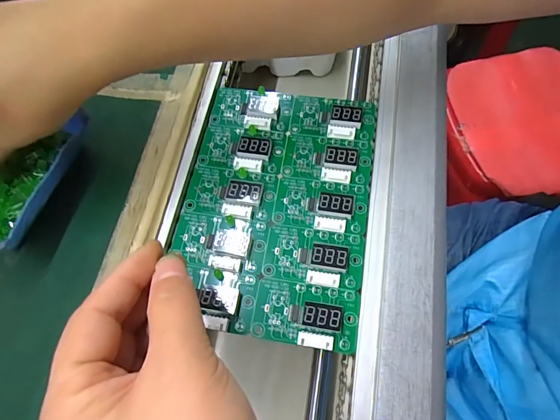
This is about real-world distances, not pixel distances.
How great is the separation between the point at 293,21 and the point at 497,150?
53.6 cm

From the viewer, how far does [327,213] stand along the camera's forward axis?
0.242m

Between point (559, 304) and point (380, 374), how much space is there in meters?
0.127

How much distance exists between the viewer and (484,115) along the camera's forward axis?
629mm

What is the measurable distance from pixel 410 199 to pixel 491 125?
1.626ft

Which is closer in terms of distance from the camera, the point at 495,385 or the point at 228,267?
the point at 228,267

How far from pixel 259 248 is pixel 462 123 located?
532 millimetres

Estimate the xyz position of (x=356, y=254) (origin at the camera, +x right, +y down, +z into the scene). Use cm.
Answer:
(4.9, 2.9, 23.6)

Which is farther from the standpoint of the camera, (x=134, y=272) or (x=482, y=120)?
(x=482, y=120)

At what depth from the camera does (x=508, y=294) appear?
32.5 cm

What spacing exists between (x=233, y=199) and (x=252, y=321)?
0.082 meters

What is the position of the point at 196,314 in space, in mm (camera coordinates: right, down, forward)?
(-34, 43, 149)

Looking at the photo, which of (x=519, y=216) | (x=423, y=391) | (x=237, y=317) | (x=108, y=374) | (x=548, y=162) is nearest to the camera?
(x=108, y=374)

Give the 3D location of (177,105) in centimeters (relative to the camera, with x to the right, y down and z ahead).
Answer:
(-7.6, -7.8, 27.4)

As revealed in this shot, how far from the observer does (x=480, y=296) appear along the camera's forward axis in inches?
13.62

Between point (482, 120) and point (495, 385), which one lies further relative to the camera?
point (482, 120)

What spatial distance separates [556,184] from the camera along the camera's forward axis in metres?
0.569

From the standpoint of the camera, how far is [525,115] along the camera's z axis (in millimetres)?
625

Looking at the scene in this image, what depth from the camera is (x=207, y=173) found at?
26.5cm

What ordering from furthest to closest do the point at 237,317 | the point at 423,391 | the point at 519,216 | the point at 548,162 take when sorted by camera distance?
the point at 548,162
the point at 519,216
the point at 237,317
the point at 423,391

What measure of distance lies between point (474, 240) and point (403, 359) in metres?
0.238

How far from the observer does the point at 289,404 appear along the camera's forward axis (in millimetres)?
302

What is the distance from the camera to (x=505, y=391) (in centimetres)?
29.6
